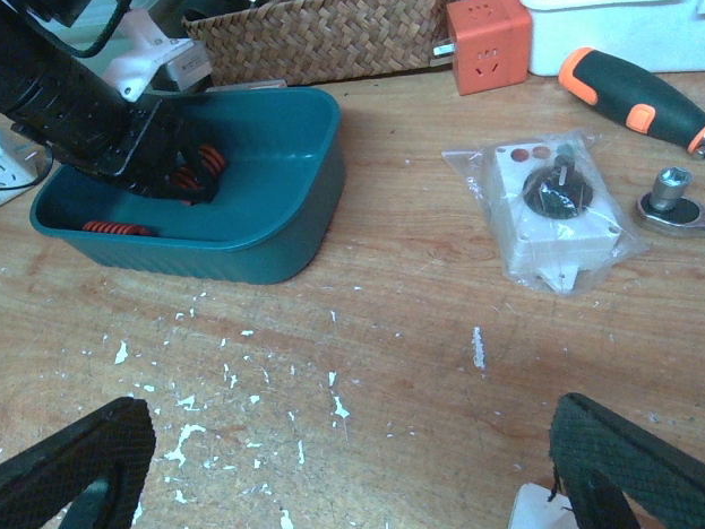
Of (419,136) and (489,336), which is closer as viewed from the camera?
(489,336)

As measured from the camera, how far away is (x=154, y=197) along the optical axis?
0.34 metres

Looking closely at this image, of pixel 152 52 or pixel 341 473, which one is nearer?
pixel 341 473

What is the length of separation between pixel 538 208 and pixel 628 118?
5.18 inches

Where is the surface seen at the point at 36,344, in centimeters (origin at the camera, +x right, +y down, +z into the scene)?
(-25.4, 6.4, 34.7)

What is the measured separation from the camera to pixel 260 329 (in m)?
0.31

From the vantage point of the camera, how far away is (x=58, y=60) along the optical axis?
0.27 metres

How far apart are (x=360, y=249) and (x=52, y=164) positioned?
0.40 m

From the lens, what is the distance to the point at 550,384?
0.24 metres

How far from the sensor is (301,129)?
1.232ft

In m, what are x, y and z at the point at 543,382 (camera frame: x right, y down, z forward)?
(0.105, 0.065, 0.242)

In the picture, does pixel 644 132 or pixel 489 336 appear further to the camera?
pixel 644 132

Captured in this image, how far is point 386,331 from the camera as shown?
28.3cm

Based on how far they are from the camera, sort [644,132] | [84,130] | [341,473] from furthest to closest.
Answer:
1. [644,132]
2. [84,130]
3. [341,473]

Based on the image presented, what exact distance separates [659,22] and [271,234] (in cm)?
32.4

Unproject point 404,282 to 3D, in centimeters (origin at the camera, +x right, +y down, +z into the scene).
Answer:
(3.5, 1.2, 30.1)

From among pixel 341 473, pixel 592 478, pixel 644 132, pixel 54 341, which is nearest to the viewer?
pixel 592 478

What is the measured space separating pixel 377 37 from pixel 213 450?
14.40 inches

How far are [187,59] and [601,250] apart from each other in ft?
1.06

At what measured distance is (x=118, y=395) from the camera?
0.990ft

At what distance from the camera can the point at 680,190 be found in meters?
0.26

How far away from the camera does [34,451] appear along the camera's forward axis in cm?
6.7

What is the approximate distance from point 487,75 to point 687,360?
271 millimetres
